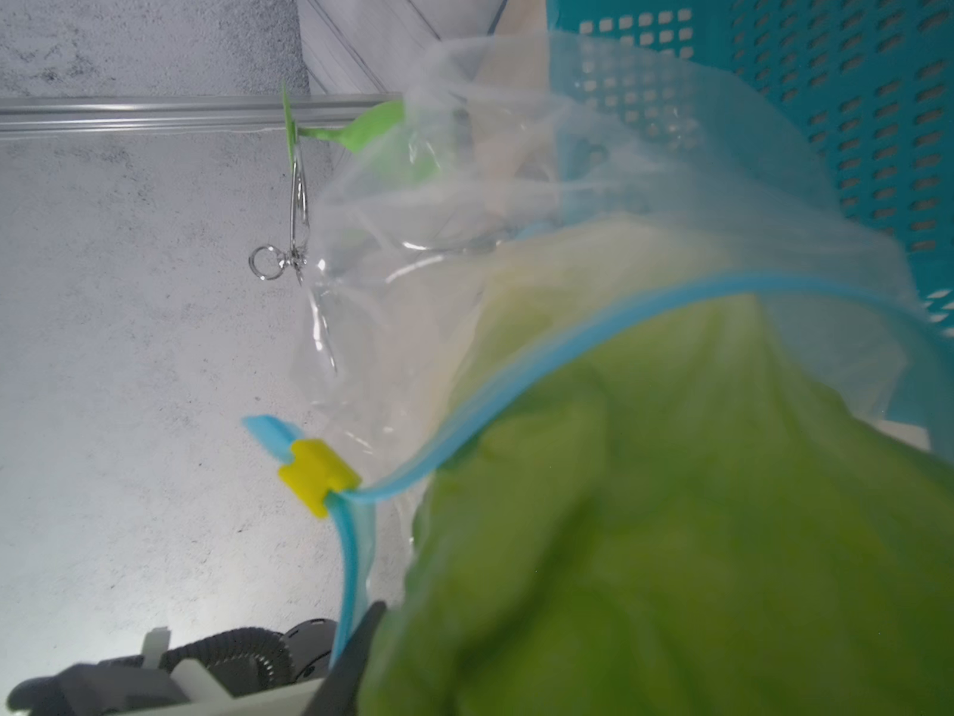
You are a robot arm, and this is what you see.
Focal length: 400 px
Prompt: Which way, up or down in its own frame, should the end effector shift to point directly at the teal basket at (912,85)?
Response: Up

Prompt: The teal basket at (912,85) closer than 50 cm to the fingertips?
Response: Yes

